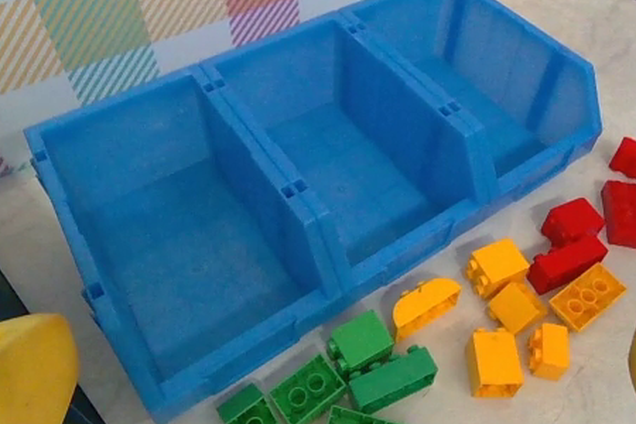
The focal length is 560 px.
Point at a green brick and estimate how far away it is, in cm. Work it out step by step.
Location: (390, 376)
Opposite edges: (353, 399), (433, 360)
Apparent size = sqrt((433 - 353)**2 + (399 - 360)**2) = 89 px
Real size ~ 6.4 cm
Distance = focal length * real size / apparent size = 560 * 6.4 / 89 = 40.3 cm
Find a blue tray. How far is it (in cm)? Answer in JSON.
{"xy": [313, 216], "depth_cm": 39.5}
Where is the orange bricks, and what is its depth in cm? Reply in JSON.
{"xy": [517, 315], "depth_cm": 44.2}
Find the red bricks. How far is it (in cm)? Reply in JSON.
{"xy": [609, 224], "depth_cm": 51.8}
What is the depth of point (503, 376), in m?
0.400
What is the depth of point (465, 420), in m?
0.407
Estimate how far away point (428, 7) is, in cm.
63.3
